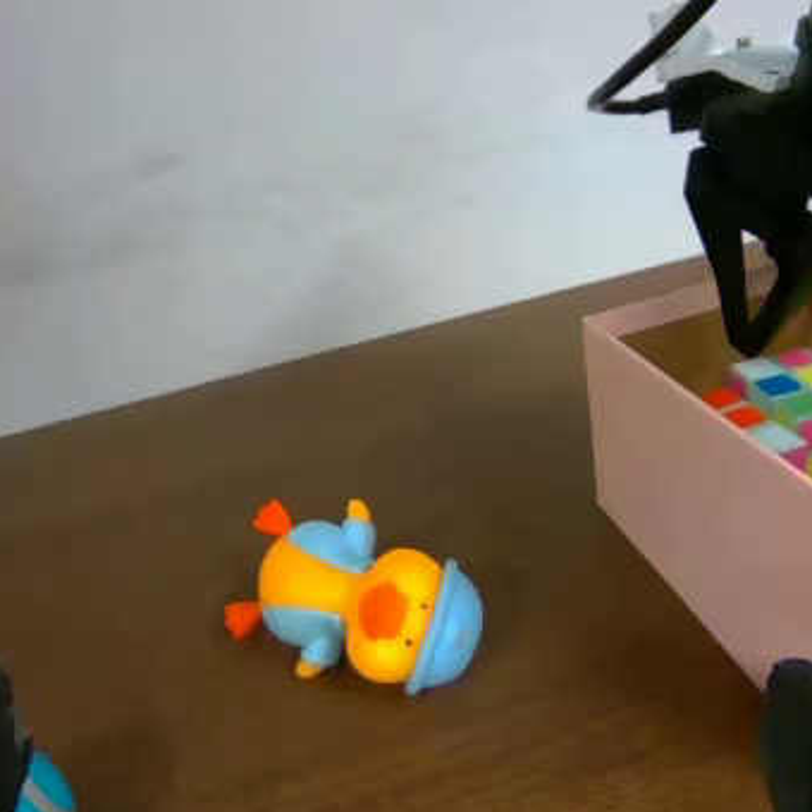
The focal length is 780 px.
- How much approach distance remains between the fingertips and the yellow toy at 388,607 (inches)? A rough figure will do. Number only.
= 6
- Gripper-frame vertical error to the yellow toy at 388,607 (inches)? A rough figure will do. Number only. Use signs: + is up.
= -5
